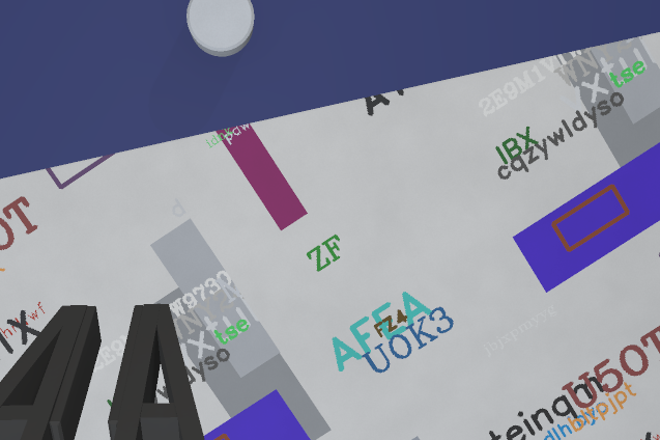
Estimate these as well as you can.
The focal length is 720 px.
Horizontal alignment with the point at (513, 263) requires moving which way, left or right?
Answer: right
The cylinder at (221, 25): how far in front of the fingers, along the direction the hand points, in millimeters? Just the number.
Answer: 279
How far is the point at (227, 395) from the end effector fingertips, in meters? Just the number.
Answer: 0.307
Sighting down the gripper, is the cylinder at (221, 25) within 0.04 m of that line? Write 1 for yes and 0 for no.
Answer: 1
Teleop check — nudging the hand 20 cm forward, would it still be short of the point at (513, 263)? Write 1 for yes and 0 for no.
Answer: 1
